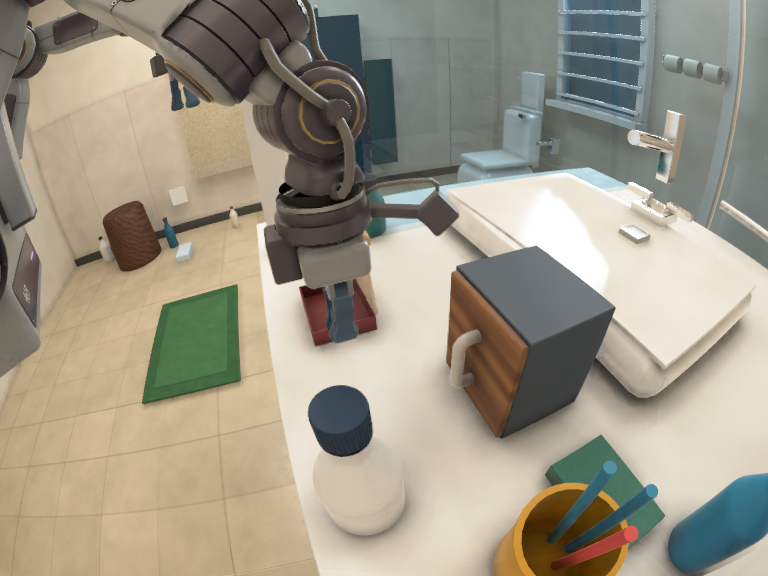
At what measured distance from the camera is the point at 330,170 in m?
0.21

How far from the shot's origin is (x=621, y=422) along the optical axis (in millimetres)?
373

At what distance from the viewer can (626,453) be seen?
0.34 m

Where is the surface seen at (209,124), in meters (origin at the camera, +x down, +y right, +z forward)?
(-1.364, -1.455, 2.563)

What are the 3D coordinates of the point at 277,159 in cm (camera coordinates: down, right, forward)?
(-25.1, -20.8, 65.5)

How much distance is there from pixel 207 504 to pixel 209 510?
2.8 centimetres

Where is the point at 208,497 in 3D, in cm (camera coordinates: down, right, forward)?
(78.7, -65.9, 108.9)

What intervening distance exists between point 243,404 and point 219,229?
2043 millimetres

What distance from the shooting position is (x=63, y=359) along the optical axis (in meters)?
1.69

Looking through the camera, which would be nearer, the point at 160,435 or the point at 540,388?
the point at 540,388

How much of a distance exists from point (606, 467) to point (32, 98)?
405.2cm

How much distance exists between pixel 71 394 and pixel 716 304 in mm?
2620

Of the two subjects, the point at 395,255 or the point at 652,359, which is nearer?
the point at 652,359

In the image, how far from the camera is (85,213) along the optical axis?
256.2 centimetres

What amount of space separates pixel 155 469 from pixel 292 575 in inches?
29.16

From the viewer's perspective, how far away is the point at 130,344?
1.80m

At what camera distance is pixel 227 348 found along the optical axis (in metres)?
1.73

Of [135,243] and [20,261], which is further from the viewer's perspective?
[135,243]

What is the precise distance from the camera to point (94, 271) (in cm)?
262.2

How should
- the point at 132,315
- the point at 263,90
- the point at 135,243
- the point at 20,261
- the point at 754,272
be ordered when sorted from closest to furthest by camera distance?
1. the point at 263,90
2. the point at 20,261
3. the point at 754,272
4. the point at 132,315
5. the point at 135,243

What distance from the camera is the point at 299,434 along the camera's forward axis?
1.347 ft

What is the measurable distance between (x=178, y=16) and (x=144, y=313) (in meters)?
2.44

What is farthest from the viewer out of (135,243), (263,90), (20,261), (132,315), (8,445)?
(135,243)
